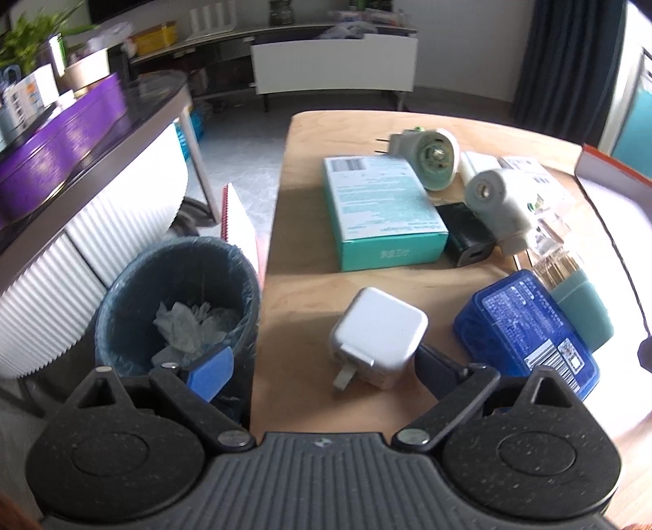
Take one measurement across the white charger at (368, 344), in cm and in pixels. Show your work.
Real size: about 3.9 cm
Endpoints: (334, 326), (406, 364)
Apparent size = sqrt((406 - 334)^2 + (364 - 326)^2) = 81 px
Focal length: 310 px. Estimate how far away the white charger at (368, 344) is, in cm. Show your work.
Depth = focal length * real size / apparent size = 310 * 3.9 / 81 = 14.9 cm
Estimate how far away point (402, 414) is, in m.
0.14
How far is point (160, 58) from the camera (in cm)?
88.6
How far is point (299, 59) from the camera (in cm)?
86.3
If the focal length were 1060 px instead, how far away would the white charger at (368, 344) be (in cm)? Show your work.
Depth = focal length * real size / apparent size = 1060 * 3.9 / 81 = 51.0 cm
